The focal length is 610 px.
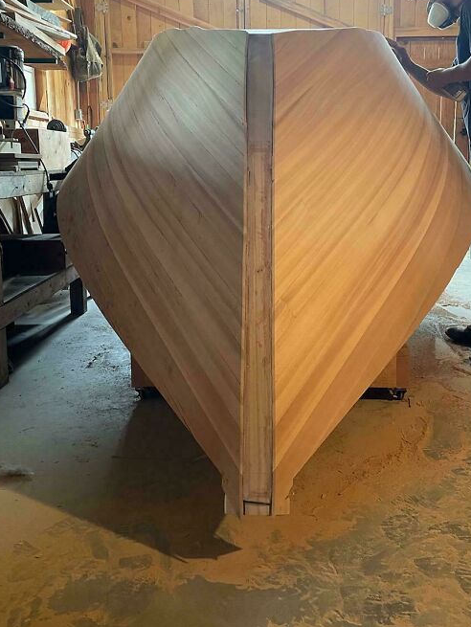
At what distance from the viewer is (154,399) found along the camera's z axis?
2.31m

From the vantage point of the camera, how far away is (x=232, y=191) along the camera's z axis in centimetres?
151

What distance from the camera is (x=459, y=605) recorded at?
1209 millimetres

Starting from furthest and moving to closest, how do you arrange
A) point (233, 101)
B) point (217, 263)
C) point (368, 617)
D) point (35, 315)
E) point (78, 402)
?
point (35, 315), point (78, 402), point (233, 101), point (217, 263), point (368, 617)

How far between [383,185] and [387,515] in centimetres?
87

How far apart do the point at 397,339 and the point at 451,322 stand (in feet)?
6.41

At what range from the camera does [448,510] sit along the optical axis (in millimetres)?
1543

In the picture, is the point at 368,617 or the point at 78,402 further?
the point at 78,402

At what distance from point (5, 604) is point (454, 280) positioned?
12.7 feet

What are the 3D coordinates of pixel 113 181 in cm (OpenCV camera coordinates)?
(-37, -40, 184)

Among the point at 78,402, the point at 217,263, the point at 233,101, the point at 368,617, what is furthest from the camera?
the point at 78,402

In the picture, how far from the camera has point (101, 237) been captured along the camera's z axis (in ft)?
5.73

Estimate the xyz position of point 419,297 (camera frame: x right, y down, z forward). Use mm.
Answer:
(487, -44, 1598)

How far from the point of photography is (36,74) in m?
5.70

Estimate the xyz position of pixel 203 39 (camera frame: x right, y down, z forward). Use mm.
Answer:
(-109, -931, 2004)

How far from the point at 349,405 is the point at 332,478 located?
0.40m

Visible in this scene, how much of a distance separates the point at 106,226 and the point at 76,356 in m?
1.21

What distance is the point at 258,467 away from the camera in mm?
1254

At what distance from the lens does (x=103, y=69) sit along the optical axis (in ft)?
23.6

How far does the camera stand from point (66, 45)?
616cm

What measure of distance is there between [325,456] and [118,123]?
4.25ft

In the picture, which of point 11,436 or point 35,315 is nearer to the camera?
point 11,436

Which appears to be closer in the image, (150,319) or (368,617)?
(368,617)
